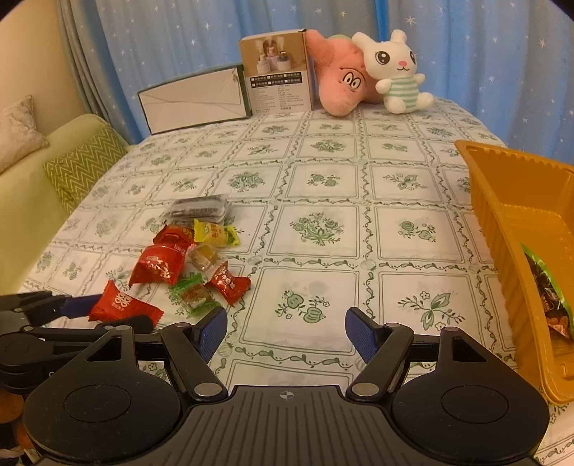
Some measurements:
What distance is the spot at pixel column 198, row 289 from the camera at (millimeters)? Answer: 212
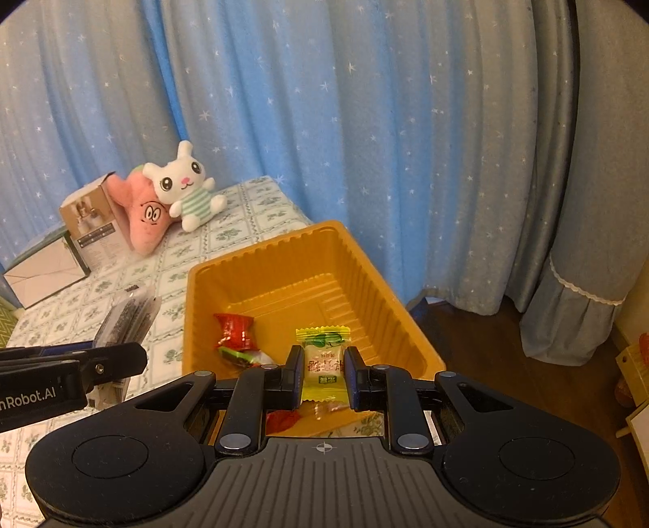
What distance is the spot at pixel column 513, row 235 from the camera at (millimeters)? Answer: 931
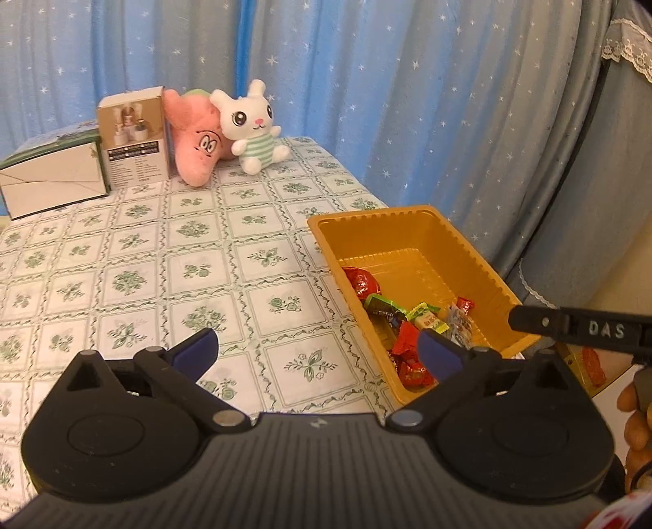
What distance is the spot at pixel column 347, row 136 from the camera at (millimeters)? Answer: 882
